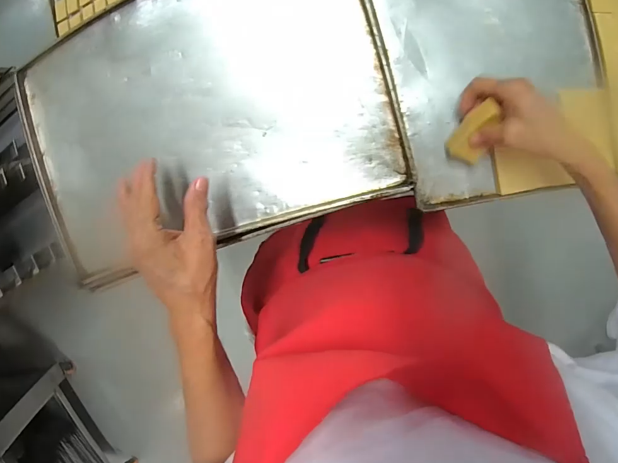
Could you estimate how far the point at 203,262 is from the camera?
33.4cm

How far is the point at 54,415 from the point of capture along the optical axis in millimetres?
1429

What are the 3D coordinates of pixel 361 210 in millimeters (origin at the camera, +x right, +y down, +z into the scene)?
(86, -36, 636)

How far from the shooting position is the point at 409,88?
46.4 cm

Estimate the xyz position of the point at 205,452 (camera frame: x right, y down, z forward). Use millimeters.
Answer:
(-112, 225, 347)

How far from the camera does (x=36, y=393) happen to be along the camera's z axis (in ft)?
4.66

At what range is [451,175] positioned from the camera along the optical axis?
49.1 centimetres

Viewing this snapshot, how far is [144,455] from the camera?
1.82 meters

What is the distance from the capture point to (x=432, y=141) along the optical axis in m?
0.48

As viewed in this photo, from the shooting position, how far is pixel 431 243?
59.1cm

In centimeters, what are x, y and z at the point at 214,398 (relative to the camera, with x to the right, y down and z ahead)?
(-9.4, 15.9, 34.4)

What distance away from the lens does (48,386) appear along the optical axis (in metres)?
1.49
